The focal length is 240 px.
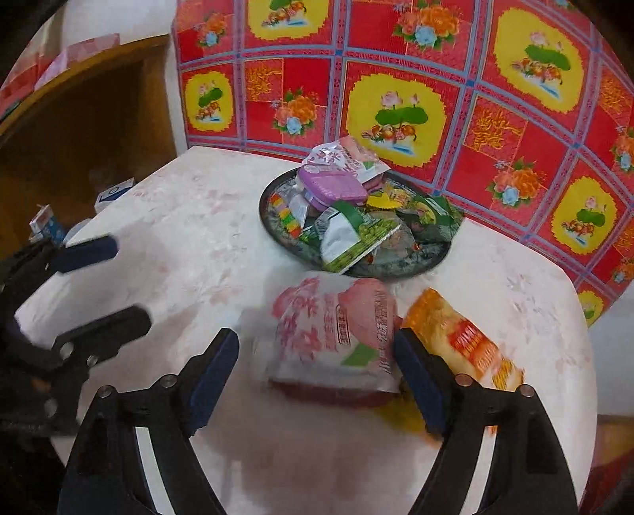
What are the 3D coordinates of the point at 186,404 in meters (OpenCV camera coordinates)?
(-0.044, 0.046, 0.062)

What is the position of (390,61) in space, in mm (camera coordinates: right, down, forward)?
(77, -218, 185)

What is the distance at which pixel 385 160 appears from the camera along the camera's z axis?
0.28m

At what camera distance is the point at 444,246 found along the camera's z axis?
0.18 meters

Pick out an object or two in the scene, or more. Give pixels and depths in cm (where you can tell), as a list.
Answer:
- orange packet [464,336]: 12.6 cm
- dark round plate [400,269]: 16.7 cm
- wooden shelf [79,119]

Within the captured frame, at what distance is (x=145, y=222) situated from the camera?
0.692ft

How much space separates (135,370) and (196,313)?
0.203 ft

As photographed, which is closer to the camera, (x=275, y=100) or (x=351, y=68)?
(x=351, y=68)

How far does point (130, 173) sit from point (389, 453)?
2.386 feet

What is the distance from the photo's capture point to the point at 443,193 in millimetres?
268

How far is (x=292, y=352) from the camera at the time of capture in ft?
0.35

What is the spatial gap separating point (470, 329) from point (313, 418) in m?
0.11

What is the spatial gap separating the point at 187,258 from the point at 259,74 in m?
0.26

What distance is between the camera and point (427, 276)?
0.606ft

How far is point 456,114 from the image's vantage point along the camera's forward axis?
7.66 inches

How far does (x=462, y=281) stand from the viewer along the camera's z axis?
0.18 meters

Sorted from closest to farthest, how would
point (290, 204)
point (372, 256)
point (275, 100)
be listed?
1. point (372, 256)
2. point (290, 204)
3. point (275, 100)

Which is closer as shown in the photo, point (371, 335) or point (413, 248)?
point (371, 335)
